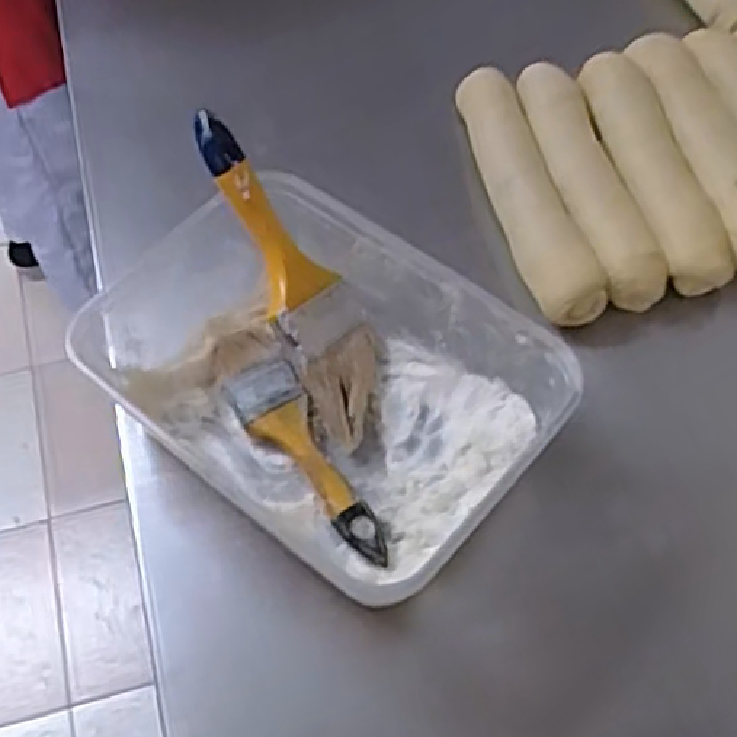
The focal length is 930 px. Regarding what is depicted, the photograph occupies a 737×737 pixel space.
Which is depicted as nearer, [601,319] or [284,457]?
[284,457]

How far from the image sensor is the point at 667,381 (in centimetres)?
63.6

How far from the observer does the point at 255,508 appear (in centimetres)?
57.4

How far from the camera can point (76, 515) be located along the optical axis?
4.867ft

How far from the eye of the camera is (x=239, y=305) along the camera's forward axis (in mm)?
655

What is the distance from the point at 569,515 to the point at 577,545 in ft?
0.062

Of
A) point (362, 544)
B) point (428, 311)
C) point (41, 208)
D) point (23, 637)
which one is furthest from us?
point (23, 637)

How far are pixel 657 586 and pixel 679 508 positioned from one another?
5.5cm

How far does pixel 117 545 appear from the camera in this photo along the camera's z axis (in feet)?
4.832

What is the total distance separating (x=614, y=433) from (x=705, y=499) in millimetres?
66

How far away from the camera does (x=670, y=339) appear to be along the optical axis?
0.663 m

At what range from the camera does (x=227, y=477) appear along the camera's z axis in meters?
0.584

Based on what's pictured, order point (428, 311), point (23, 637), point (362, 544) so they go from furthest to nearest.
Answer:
1. point (23, 637)
2. point (428, 311)
3. point (362, 544)

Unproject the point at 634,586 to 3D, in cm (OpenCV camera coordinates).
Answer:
(15.0, 12.4, 53.5)

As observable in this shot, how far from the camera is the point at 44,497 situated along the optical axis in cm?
150.2

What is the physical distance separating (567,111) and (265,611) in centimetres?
43.5

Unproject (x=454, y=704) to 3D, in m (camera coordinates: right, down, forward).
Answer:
(0.047, 0.183, 0.510)

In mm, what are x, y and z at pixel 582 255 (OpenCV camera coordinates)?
(148, -79, 657)

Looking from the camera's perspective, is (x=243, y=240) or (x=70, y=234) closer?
(x=243, y=240)

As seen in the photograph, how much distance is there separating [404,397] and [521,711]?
207 millimetres

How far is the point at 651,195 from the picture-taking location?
68.0 centimetres

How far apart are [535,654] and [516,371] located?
166 mm

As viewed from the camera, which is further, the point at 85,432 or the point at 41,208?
the point at 85,432
